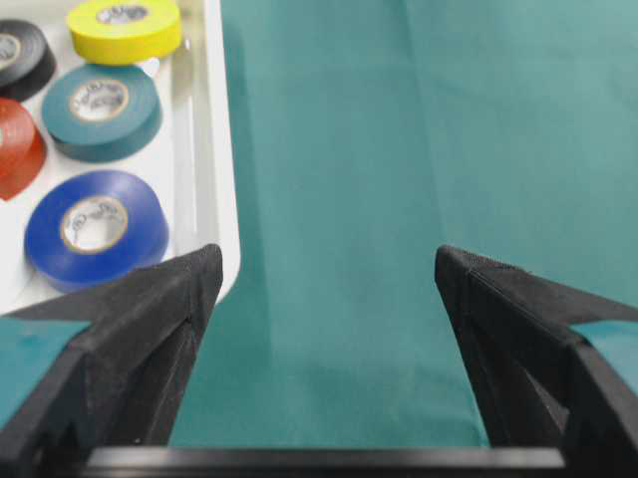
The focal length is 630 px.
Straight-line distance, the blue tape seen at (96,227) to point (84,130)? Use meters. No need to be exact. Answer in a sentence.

The distance is about 0.06 m.

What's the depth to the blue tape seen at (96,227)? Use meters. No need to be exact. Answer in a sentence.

It's about 0.37 m away.

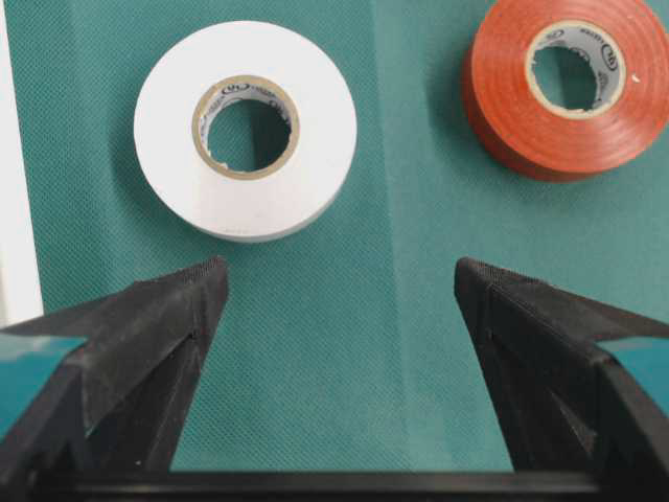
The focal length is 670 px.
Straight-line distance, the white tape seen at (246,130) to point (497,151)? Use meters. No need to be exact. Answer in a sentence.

The distance is about 0.09 m.

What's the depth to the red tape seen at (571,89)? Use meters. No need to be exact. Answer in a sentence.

It's about 0.25 m away.

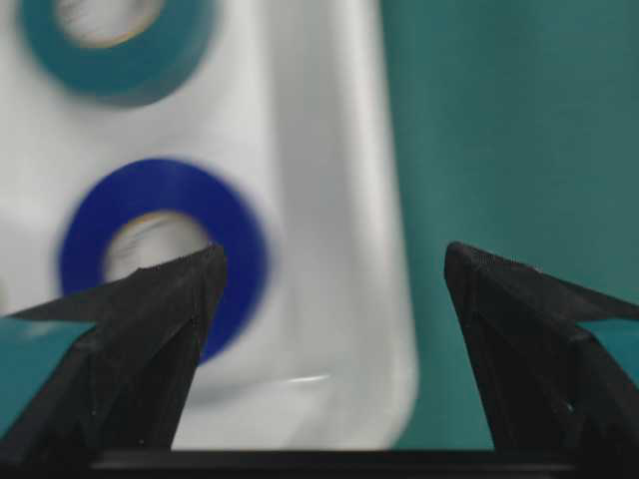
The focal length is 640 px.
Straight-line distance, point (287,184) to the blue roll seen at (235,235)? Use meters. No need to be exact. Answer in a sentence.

The distance is about 0.03 m.

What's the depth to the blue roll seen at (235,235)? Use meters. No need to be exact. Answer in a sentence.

It's about 0.22 m away.

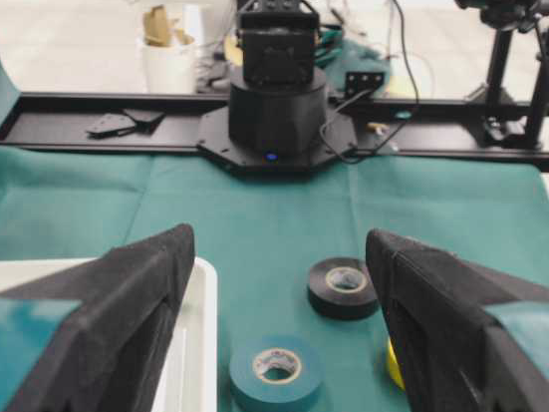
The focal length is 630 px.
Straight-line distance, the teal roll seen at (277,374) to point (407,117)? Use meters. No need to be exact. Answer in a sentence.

The distance is about 0.60 m.

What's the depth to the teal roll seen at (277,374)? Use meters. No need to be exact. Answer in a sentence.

It's about 0.50 m away.

